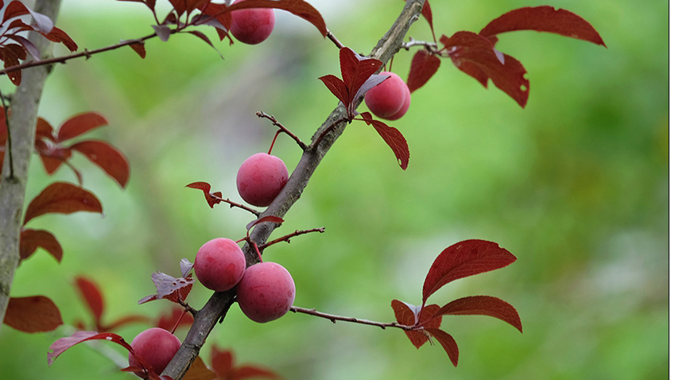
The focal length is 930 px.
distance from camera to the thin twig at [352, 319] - 0.452 meters
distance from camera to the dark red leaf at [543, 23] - 0.553 meters
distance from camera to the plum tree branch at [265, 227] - 0.468 meters
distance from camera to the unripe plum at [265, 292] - 0.437 meters
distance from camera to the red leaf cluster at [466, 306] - 0.495 meters
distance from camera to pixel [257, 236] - 0.469 meters
